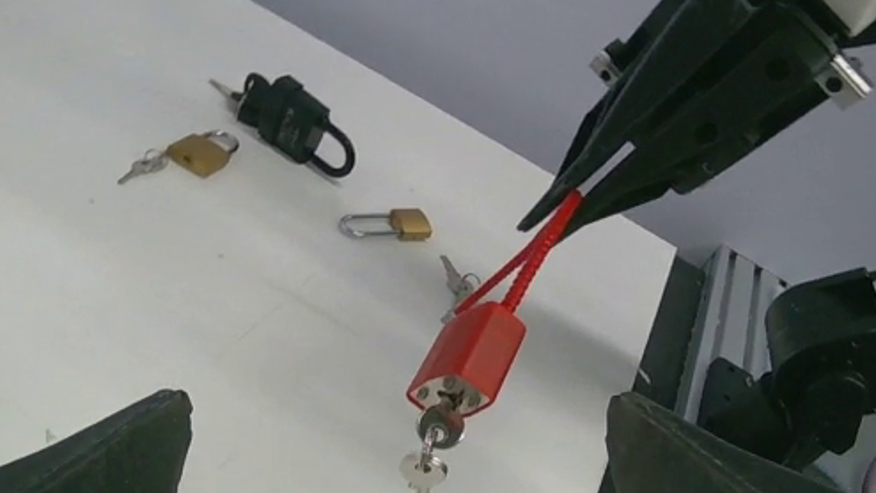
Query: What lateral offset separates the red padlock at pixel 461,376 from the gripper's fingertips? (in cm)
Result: 1.8 cm right.
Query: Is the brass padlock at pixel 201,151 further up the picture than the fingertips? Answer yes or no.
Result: Yes.
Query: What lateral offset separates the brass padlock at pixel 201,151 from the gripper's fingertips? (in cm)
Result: 15.7 cm left.
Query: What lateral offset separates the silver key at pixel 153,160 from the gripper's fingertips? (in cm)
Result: 18.9 cm left.
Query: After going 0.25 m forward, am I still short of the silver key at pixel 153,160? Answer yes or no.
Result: Yes.
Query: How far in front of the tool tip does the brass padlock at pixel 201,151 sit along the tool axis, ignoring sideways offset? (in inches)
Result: 14.0 in.
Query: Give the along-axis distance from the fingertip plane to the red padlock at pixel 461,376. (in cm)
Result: 3.5 cm.
